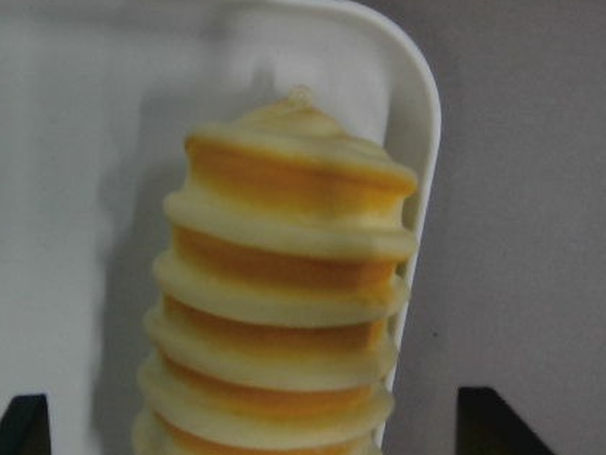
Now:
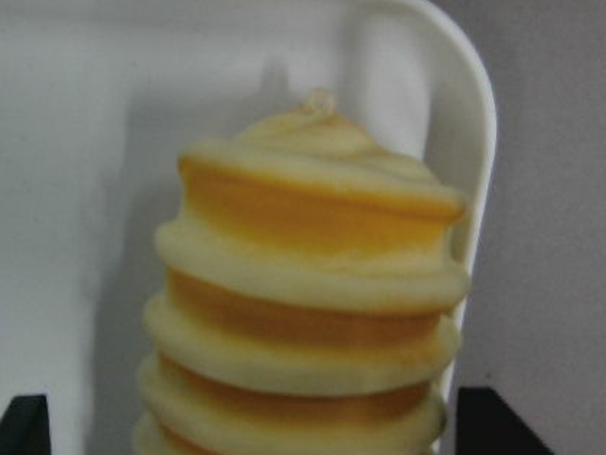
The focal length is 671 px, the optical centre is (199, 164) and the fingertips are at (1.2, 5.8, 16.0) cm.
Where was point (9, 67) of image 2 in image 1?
[44, 62]
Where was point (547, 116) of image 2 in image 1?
[483, 115]
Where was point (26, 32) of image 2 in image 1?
[60, 33]
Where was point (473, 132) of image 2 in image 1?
[423, 125]
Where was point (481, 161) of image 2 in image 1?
[428, 149]
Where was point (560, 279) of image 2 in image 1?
[494, 252]
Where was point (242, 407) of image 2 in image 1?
[233, 337]
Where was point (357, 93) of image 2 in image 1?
[330, 90]
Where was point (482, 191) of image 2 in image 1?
[429, 175]
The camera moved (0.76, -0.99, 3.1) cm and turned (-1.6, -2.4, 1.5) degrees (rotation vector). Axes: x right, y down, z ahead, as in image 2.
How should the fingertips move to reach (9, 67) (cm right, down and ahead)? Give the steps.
In image 1: (44, 62)
Lens distortion: small
Without the rotation = (44, 62) rotated by (1.6, 2.4, -1.5) degrees = (70, 47)
Shift in x = 70 − 9 = 61 px
Pixels from centre = 70 − 199 = -129 px
Depth = (focal length × move right − pixels from centre × move ahead) ÷ shift = (671 × 0.76 − (-129) × 3.1) ÷ 61 = (509.96 − (-399.9)) ÷ 61 = 909.86 ÷ 61 = 14.9 cm
Right of the camera = (x − centre x) × depth ÷ focal length = (9 − 199) × 14.9 ÷ 671 = -4.2 cm
Down from the camera = (y − centre y) × depth ÷ focal length = (67 − 164) × 14.9 ÷ 671 = -2.2 cm
From the fingertips = (right, down, depth) − fingertips = (-4.2, -2.2, 14.9) − (1.2, 5.8, 16.0) = (-5.4, -8.0, -1.1) cm
Between the fingers? no
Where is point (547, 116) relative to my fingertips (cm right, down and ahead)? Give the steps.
In image 1: (483, 115)
Lens distortion: small
Without the rotation = (483, 115) rotated by (1.6, 2.4, -1.5) degrees = (516, 87)
Shift in x = 516 − 547 = -31 px
Pixels from centre = 516 − 199 = 317 px
Depth = (focal length × move right − pixels from centre × move ahead) ÷ shift = (671 × 0.76 − 317 × 3.1) ÷ (-31) = (509.96 − 982.7) ÷ (-31) = -472.74 ÷ (-31) = 15.2 cm
Right of the camera = (x − centre x) × depth ÷ focal length = (547 − 199) × 15.2 ÷ 671 = 7.9 cm
Down from the camera = (y − centre y) × depth ÷ focal length = (116 − 164) × 15.2 ÷ 671 = -1.1 cm
From the fingertips = (right, down, depth) − fingertips = (7.9, -1.1, 15.2) − (1.2, 5.8, 16.0) = (6.7, -6.9, -0.8) cm
Between the fingers? no
